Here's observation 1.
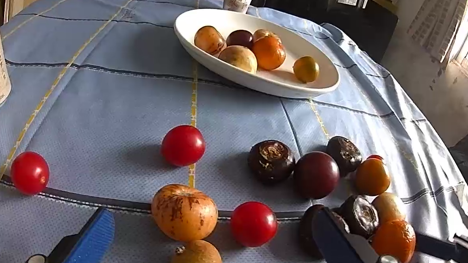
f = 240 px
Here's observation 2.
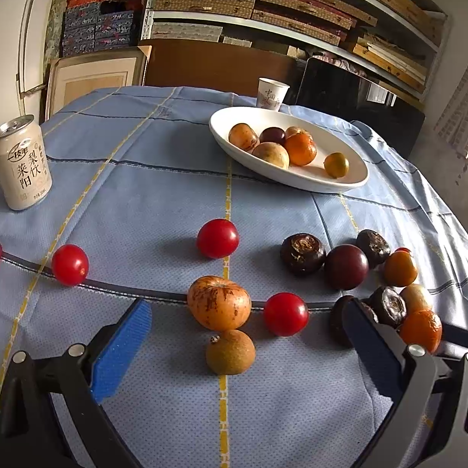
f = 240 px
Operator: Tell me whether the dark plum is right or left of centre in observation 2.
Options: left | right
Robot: right
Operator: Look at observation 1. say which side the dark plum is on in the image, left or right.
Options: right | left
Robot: right
